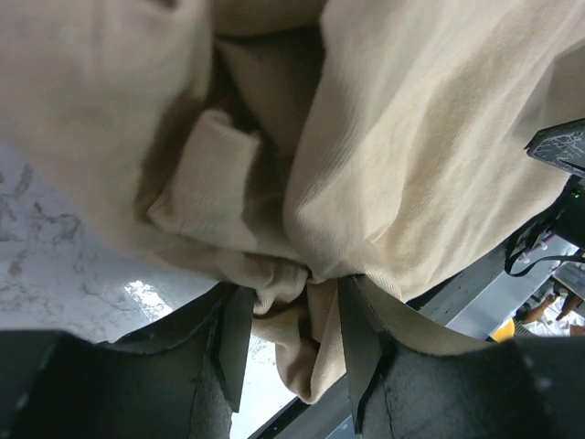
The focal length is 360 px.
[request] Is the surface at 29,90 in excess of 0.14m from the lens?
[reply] No.
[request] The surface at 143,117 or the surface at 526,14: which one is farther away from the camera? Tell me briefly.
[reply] Looks like the surface at 526,14.
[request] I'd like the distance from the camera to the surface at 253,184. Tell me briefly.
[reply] Close to 0.102m.
